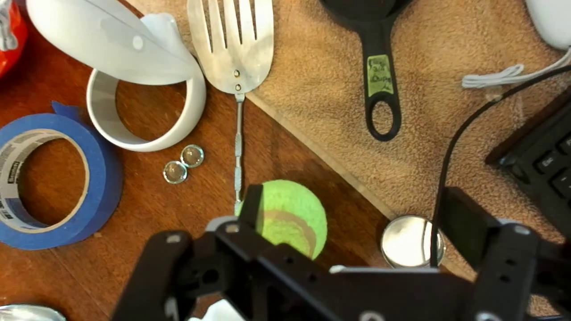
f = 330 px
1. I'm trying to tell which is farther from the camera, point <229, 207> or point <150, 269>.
point <229, 207>
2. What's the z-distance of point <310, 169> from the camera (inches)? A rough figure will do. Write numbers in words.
ten inches
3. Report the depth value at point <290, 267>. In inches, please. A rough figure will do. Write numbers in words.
three inches
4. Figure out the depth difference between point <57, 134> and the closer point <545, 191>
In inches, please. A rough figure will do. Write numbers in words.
two inches
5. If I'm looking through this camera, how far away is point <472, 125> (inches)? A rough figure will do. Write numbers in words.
nine inches
